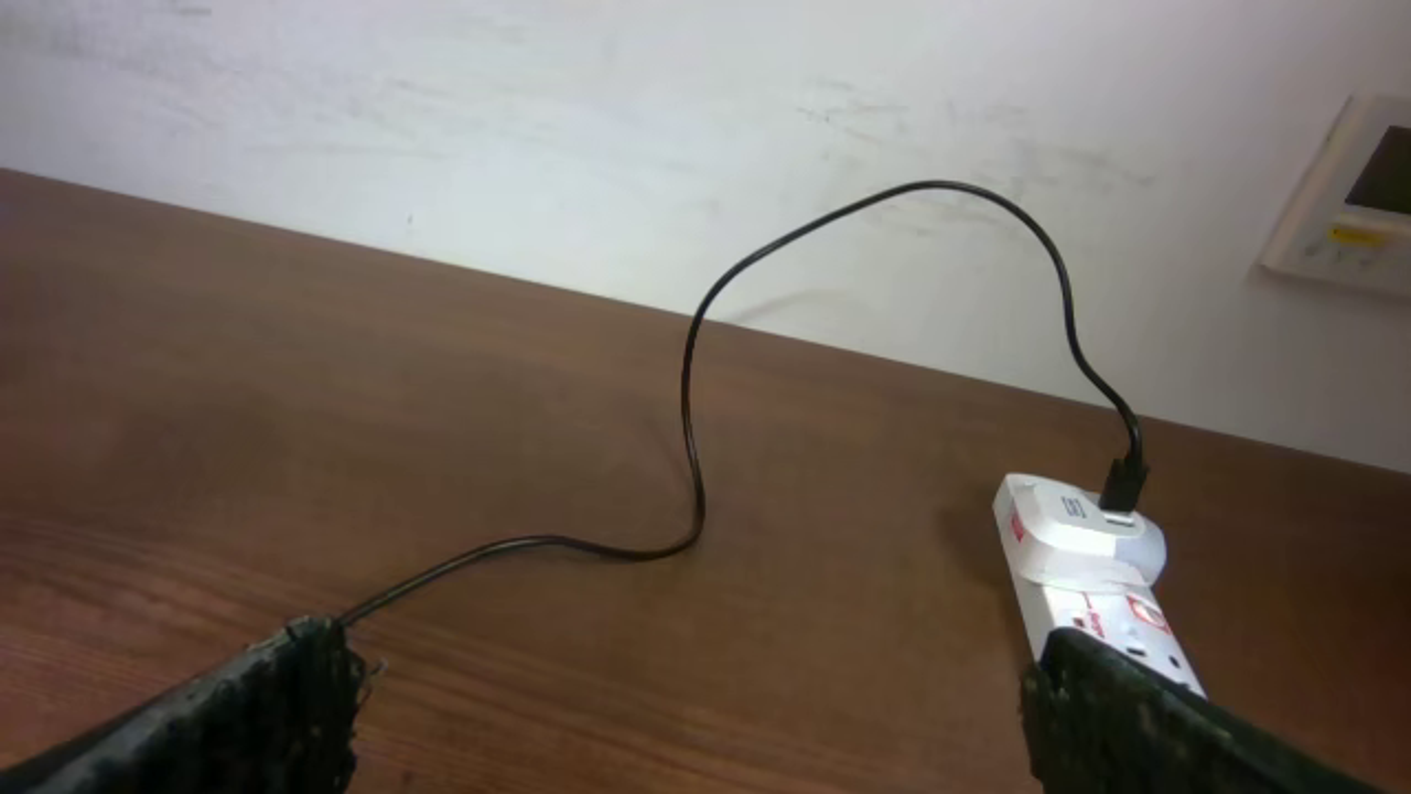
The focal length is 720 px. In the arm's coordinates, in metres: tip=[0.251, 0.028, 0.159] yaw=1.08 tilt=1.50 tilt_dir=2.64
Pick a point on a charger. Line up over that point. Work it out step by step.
Charger: at (1072, 521)
Where the gripper would land: below the image
Gap right in the image ≈ 0.200 m
Gap up in the image ≈ 0.209 m
Image right, in the arm's axes = (cos(yaw), sin(yaw)) = (cos(1.08), sin(1.08)) = (0.471, 0.882)
Image up, in the arm's axes = (-sin(yaw), cos(yaw)) = (-0.882, 0.471)
Move = gap right × image right + gap up × image up = 0.200 × (0.471, 0.882) + 0.209 × (-0.882, 0.471) = (-0.090, 0.275) m
Goal = tip + move = (0.251, 0.028) + (-0.090, 0.275) = (0.161, 0.303) m
Distance to move = √((-0.090)² + 0.275²) = 0.289 m
Lined up before moving (within 0.02 m)? 0.289 ≥ 0.02, so no
